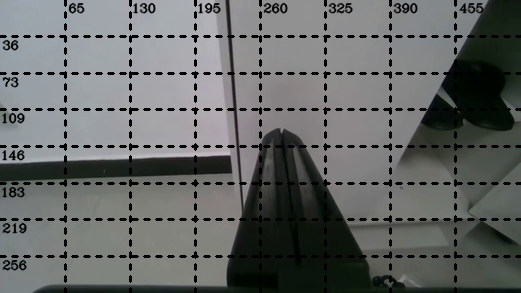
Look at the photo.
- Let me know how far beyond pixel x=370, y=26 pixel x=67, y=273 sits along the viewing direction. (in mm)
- 365 mm
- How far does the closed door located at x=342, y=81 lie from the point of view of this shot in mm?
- 298 mm
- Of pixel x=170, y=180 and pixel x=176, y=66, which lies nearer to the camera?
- pixel x=176, y=66
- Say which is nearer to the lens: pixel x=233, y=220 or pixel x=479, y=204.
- pixel x=479, y=204
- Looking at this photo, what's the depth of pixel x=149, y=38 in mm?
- 539 mm
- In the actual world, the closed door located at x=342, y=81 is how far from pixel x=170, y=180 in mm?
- 641 mm
